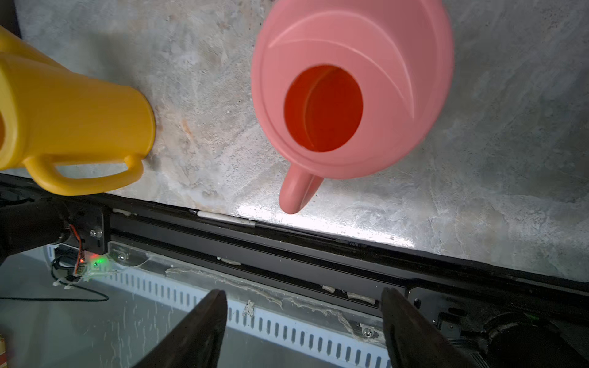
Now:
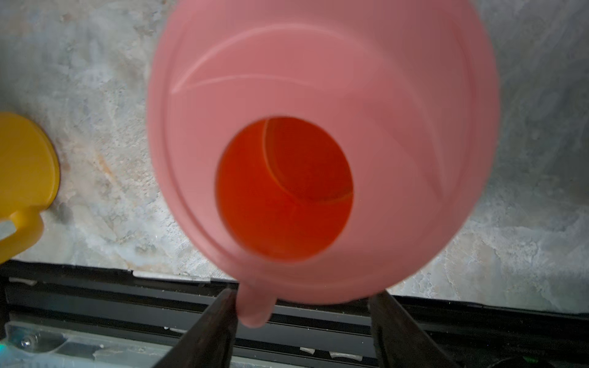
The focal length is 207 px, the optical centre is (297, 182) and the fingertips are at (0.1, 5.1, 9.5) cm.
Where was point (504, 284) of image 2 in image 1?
[511, 247]
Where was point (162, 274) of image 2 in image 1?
[219, 215]
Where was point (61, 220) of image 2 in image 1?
[152, 167]
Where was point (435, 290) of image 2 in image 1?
[444, 247]
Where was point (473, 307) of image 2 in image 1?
[480, 266]
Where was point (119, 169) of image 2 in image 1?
[196, 131]
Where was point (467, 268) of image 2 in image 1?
[476, 230]
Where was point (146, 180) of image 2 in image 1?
[215, 140]
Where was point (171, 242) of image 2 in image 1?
[229, 189]
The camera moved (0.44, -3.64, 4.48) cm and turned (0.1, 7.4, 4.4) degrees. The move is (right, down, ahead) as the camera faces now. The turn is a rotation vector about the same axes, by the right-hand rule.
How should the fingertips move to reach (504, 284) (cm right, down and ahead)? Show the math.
Match in image 1: (511, 247)
Lens distortion: small
Without the rotation = (511, 247) rotated by (-0.1, -7.4, -4.4) degrees = (466, 226)
Parallax in y = 226 - 284 = -58 px
Pixels from centre = 226 - 182 = 44 px
Depth = (focal length × move down - pixels from centre × move ahead) / parallax = (207 × (-3.64) - 44 × 4.48) / (-58) = (-753.48 - 197.12) / (-58) = -950.6 / (-58) = 16.4 cm
Right of the camera ≈ 16.5 cm
Down from the camera ≈ 7.6 cm
From the fingertips = (right, down, depth) - fingertips = (16.5, 7.6, 16.4) - (0.1, 5.1, 9.5) = (16.4, 2.5, 6.9) cm
Between the fingers? no
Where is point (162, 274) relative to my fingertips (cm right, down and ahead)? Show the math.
Match in image 1: (219, 215)
Lens distortion: small
Without the rotation = (219, 215) rotated by (-0.1, -7.4, -4.4) degrees = (190, 225)
Parallax in y = 225 - 274 = -49 px
Pixels from centre = 225 - 182 = 43 px
Depth = (focal length × move down - pixels from centre × move ahead) / parallax = (207 × (-3.64) - 43 × 4.48) / (-49) = (-753.48 - 192.64) / (-49) = -946.12 / (-49) = 19.3 cm
Right of the camera ≈ -12.7 cm
Down from the camera ≈ 8.0 cm
From the fingertips = (right, down, depth) - fingertips = (-12.7, 8.0, 19.3) - (0.1, 5.1, 9.5) = (-12.8, 2.9, 9.8) cm
Between the fingers? no
